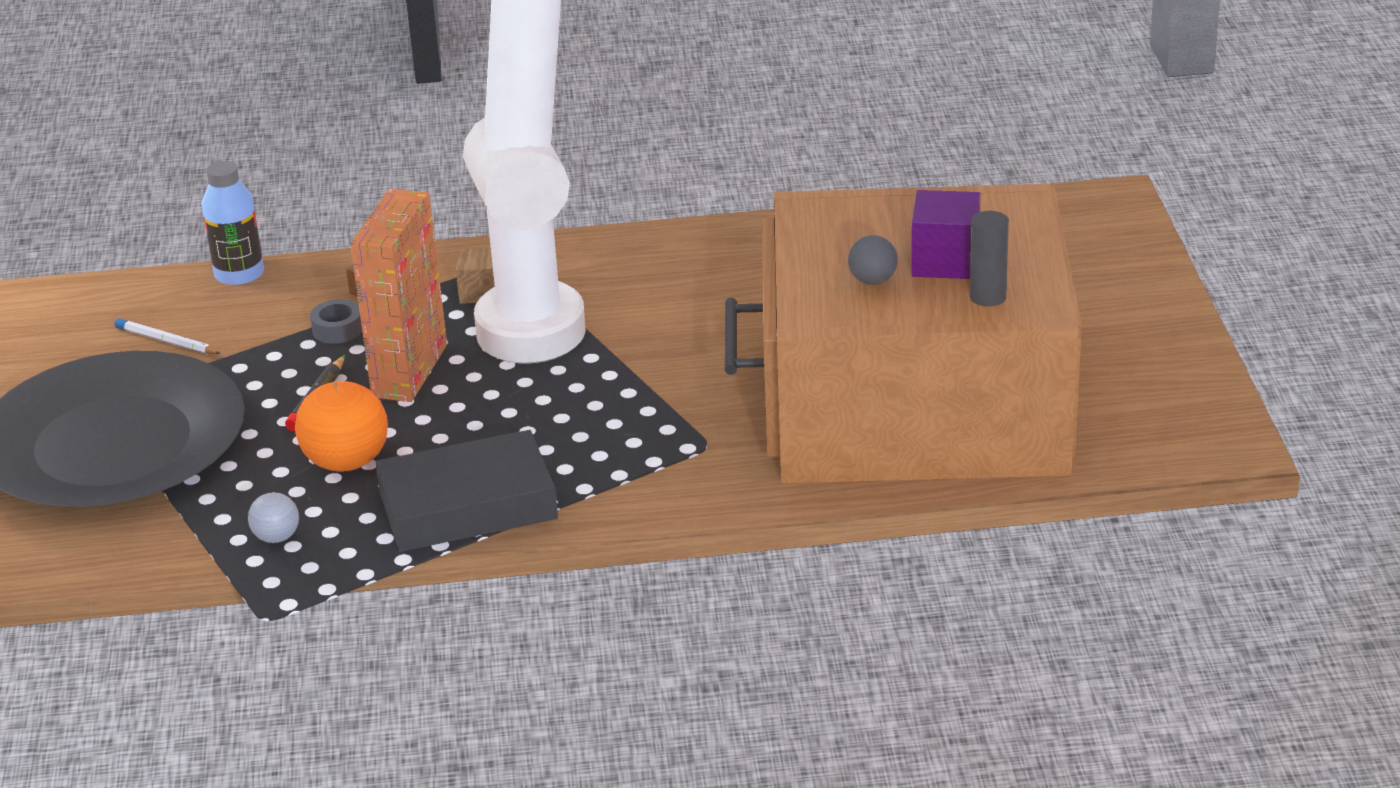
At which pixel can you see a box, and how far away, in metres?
[466, 490], 2.218 metres

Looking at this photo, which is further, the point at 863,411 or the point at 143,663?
the point at 143,663

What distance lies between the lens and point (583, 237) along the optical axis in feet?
8.61

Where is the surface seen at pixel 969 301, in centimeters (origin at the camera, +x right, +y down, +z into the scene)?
(23.0, -7.9, 221.7)

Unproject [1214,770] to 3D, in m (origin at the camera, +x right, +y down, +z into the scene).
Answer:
(0.593, 0.434, 2.996)

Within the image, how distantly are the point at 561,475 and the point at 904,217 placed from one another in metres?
0.39

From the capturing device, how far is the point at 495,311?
2.45 metres

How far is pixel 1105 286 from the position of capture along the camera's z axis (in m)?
2.51

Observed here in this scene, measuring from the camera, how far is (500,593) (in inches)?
130.66

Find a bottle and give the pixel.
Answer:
(231, 226)

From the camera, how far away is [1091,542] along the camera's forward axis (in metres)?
3.35

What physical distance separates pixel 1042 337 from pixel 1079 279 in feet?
1.17

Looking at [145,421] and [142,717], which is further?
[142,717]

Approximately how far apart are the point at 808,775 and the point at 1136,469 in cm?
88.0

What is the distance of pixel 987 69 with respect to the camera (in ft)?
14.53

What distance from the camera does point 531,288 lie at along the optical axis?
2.41 metres

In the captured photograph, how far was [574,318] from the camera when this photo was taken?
95.92 inches

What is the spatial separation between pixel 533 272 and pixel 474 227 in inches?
66.42

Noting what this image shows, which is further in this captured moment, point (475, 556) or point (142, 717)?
point (142, 717)
